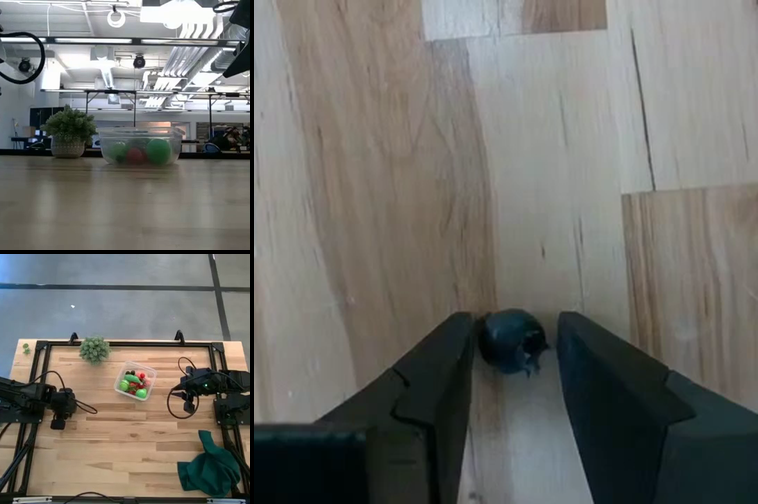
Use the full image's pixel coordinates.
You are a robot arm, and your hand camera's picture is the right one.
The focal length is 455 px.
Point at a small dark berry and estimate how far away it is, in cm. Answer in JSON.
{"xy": [512, 343], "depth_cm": 10.4}
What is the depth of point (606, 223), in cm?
10.9
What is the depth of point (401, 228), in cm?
10.8
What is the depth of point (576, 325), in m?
0.096
